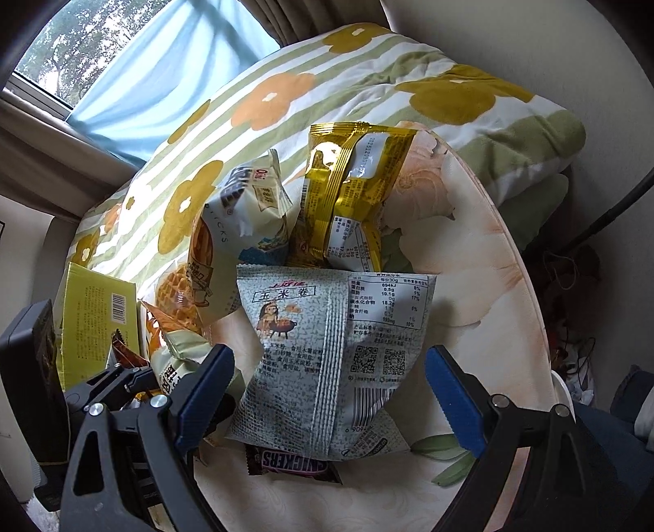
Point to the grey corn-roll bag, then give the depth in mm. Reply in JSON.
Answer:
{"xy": [335, 352], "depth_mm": 107}

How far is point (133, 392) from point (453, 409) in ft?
0.707

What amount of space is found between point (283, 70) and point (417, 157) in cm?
77.2

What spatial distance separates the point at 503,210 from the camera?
0.321m

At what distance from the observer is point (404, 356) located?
0.391 feet

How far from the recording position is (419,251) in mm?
162

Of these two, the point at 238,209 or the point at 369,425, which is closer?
the point at 369,425

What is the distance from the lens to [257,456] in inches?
6.03

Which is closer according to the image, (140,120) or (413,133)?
(413,133)

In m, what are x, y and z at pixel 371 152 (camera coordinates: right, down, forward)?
(0.028, -0.081, 0.144)

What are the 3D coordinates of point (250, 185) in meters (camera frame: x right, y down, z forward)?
(-0.046, -0.056, 0.138)

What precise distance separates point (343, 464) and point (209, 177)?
0.695 m

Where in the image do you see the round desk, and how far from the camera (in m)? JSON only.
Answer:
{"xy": [482, 254], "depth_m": 0.139}

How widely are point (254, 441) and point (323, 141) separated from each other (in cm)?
19.8

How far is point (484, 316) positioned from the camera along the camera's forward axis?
13.2 cm

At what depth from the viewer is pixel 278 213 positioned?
0.125 metres

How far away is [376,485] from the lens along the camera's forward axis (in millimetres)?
128

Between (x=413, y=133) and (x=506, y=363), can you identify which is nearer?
(x=506, y=363)

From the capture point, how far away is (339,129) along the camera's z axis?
163 millimetres
